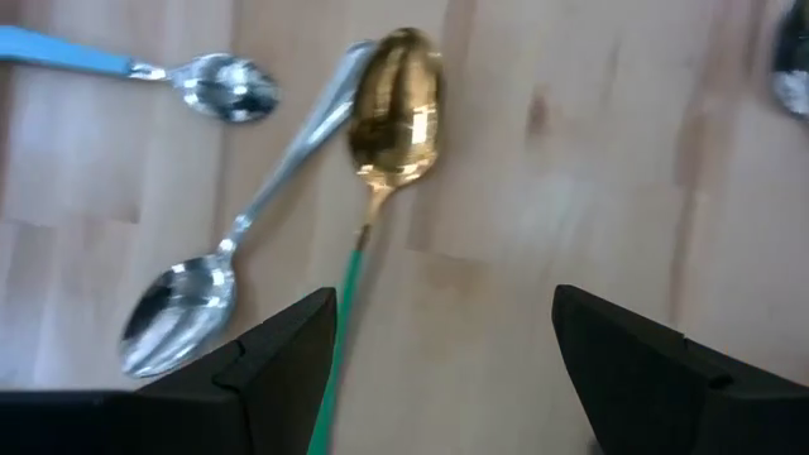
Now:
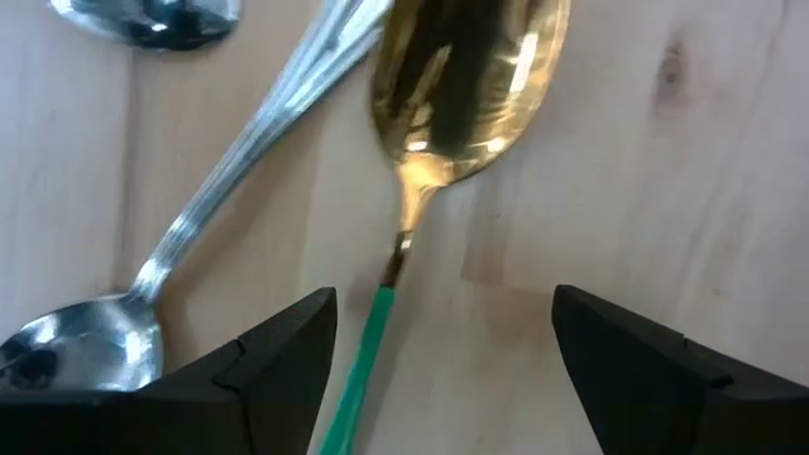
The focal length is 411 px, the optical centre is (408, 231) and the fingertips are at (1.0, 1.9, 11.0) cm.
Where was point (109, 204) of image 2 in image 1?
[208, 204]
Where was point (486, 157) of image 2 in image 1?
[417, 170]
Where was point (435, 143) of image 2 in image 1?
[386, 162]
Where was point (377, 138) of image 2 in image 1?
[353, 161]
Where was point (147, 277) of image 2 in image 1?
[227, 245]
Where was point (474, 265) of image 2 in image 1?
[415, 238]
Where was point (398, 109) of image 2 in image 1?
[364, 143]
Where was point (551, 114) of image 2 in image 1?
[460, 144]
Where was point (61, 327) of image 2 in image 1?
[184, 270]
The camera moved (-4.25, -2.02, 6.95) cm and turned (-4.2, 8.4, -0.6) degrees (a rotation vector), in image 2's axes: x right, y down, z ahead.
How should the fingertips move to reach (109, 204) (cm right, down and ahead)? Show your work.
Match in image 1: (208, 204)
Lens distortion: small
Corrected for the turn = (208, 204) rotated by (4.2, -8.4, 0.6) degrees = (126, 167)
Shift in y = 167 − 204 = -37 px
Pixels from centre = 167 − 231 = -64 px
Depth = (focal length × move down − pixels from centre × move ahead) / shift = (411 × (-2.02) − (-64) × 6.95) / (-37) = (-830.22 − (-444.8)) / (-37) = -385.42 / (-37) = 10.4 cm
Right of the camera = (x − centre x) × depth / focal length = (109 − 408) × 10.4 / 411 = -7.6 cm
Down from the camera = (y − centre y) × depth / focal length = (204 − 231) × 10.4 / 411 = -0.7 cm
From the fingertips = (right, down, depth) − fingertips = (-7.6, -0.7, 10.4) − (1.0, 1.9, 11.0) = (-8.6, -2.6, -0.6) cm
Would closing now pinch that exact spot? no
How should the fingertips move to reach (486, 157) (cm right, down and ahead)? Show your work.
Match in image 1: (417, 170)
Lens distortion: small
Corrected for the turn = (417, 170) rotated by (4.2, -8.4, 0.6) degrees = (357, 138)
Shift in x = 357 − 486 = -129 px
Pixels from centre = 357 − 408 = -51 px
Depth = (focal length × move right − pixels from centre × move ahead) / shift = (411 × (-4.25) − (-51) × 6.95) / (-129) = (-1746.75 − (-354.45)) / (-129) = -1392.3 / (-129) = 10.8 cm
Right of the camera = (x − centre x) × depth / focal length = (486 − 408) × 10.8 / 411 = 2.0 cm
Down from the camera = (y − centre y) × depth / focal length = (157 − 231) × 10.8 / 411 = -1.9 cm
From the fingertips = (right, down, depth) − fingertips = (2.0, -1.9, 10.8) − (1.0, 1.9, 11.0) = (1.0, -3.8, -0.2) cm
Would closing now pinch that exact spot? no
